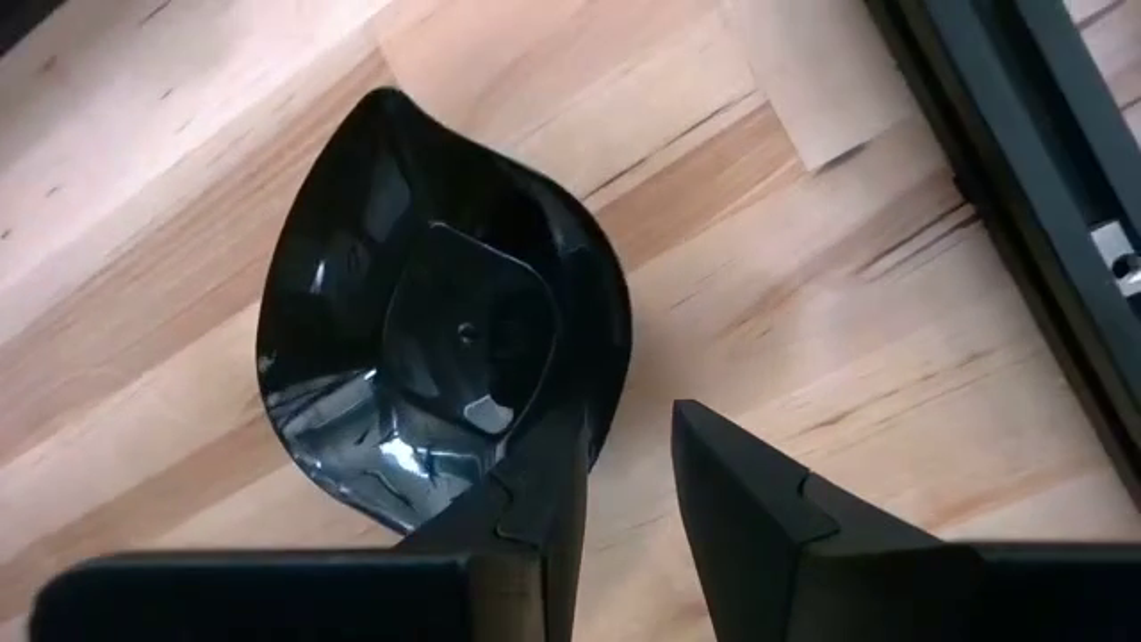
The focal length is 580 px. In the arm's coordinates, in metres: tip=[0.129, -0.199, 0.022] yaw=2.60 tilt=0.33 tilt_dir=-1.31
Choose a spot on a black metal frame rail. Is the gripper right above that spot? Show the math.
Black metal frame rail: at (1017, 123)
Spot straight below the gripper: (658, 376)
Offset right in the image ≈ 0.068 m
Offset up in the image ≈ 0.056 m
Image right, in the arm's axes = (cos(yaw), sin(yaw)) = (cos(2.60), sin(2.60)) = (-0.857, 0.516)
Image up, in the arm's axes = (-sin(yaw), cos(yaw)) = (-0.516, -0.857)
Move = offset right · image right + offset up · image up = 0.068 · (-0.857, 0.516) + 0.056 · (-0.516, -0.857) = (-0.087, -0.013) m
Target = tip + move = (0.129, -0.199) + (-0.087, -0.013) = (0.042, -0.212) m
Distance to move = √((-0.087)² + (-0.013)²) = 0.088 m
Lined up (within 0.02 m)? 0.088 ≥ 0.02, so no
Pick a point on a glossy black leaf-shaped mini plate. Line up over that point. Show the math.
Glossy black leaf-shaped mini plate: at (439, 339)
Spot straight below the gripper: (658, 376)
Offset right in the image ≈ -0.052 m
Offset up in the image ≈ 0.009 m
Image right, in the arm's axes = (cos(yaw), sin(yaw)) = (cos(2.60), sin(2.60)) = (-0.857, 0.516)
Image up, in the arm's axes = (-sin(yaw), cos(yaw)) = (-0.516, -0.857)
Move = offset right · image right + offset up · image up = -0.052 · (-0.857, 0.516) + 0.009 · (-0.516, -0.857) = (0.040, -0.035) m
Target = tip + move = (0.129, -0.199) + (0.040, -0.035) = (0.169, -0.234) m
Distance to move = √(0.040² + (-0.035)²) = 0.053 m
Lined up before the move (within 0.02 m)? 0.053 ≥ 0.02, so no
